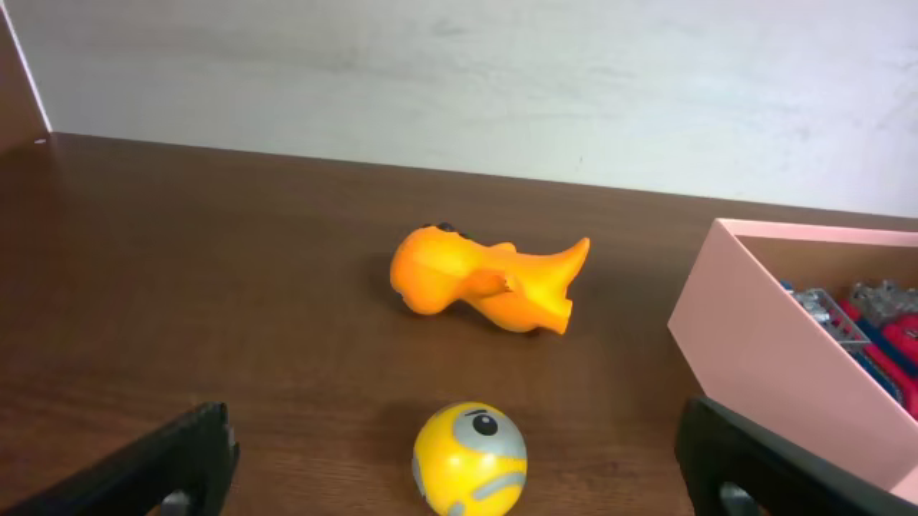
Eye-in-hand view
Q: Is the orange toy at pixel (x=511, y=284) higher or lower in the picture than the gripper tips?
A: Higher
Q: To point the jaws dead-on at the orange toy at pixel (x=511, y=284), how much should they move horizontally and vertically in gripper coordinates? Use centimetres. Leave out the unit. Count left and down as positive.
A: (-3.5, 8.6)
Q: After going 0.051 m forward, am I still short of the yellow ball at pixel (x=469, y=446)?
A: Yes
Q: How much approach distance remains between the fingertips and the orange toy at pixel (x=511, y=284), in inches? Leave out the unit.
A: 8.4
